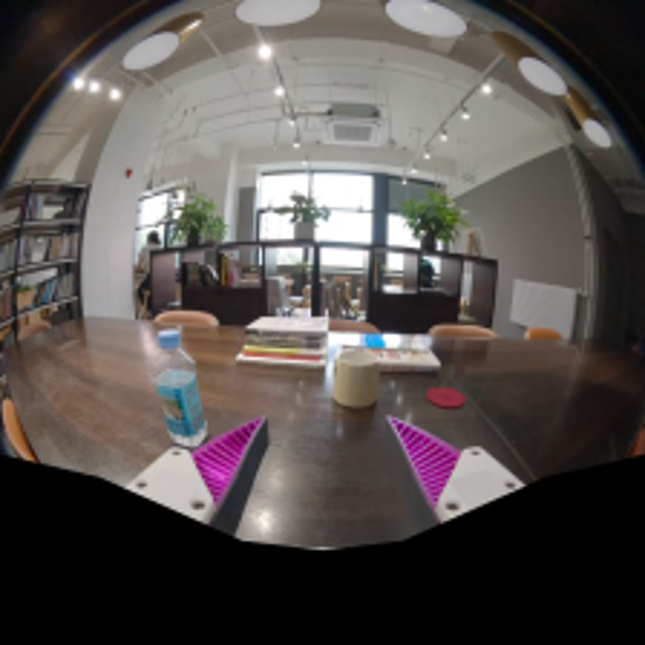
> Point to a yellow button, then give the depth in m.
This image doesn't seem to have a yellow button in it.
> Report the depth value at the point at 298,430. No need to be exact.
0.38 metres
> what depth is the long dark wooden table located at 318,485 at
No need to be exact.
0.26 metres
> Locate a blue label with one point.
179,393
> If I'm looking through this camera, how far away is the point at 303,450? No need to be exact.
0.33 metres
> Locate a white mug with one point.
352,375
